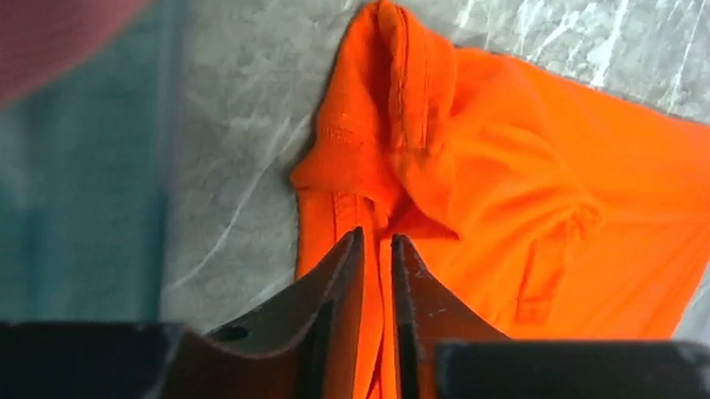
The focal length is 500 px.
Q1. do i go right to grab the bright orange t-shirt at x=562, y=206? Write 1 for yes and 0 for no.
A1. 1

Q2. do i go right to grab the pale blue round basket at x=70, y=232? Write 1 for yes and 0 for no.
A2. 0

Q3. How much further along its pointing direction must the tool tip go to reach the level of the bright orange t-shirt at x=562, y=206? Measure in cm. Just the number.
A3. 8.7

